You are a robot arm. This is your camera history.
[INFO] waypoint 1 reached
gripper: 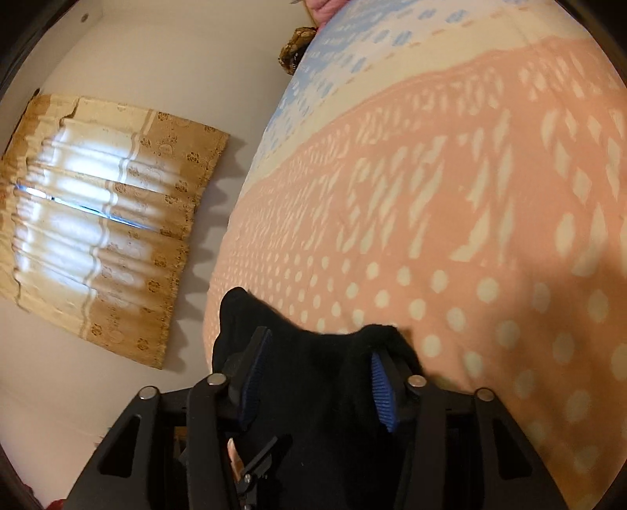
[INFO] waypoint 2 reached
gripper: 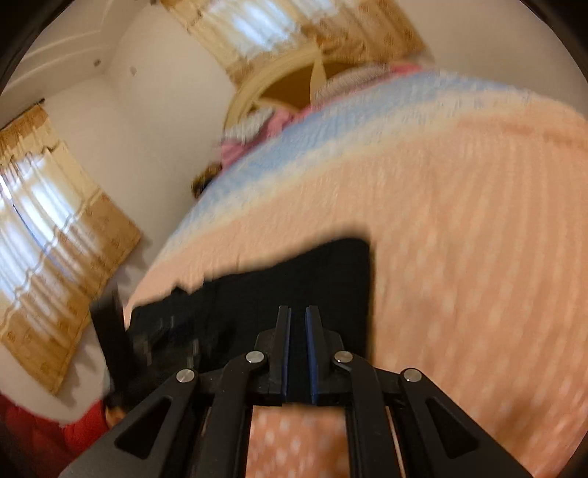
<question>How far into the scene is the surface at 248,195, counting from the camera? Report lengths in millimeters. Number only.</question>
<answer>605</answer>
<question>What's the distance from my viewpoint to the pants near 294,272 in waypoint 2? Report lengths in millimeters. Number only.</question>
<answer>220</answer>
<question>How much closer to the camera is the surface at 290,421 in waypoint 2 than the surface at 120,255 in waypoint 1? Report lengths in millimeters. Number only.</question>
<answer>901</answer>
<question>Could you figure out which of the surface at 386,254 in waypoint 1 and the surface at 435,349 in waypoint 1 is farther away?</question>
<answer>surface at 386,254 in waypoint 1</answer>
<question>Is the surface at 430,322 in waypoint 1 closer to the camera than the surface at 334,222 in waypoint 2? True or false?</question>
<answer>true</answer>
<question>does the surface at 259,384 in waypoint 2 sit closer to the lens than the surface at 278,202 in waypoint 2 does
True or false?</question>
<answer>true</answer>
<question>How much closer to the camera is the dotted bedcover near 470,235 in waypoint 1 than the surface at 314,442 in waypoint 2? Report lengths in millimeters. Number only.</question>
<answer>32</answer>
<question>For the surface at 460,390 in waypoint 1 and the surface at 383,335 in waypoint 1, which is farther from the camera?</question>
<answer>surface at 383,335 in waypoint 1</answer>
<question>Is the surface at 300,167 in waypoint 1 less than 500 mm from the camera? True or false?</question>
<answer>true</answer>
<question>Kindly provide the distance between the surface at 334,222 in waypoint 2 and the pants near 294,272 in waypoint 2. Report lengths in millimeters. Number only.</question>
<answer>80</answer>
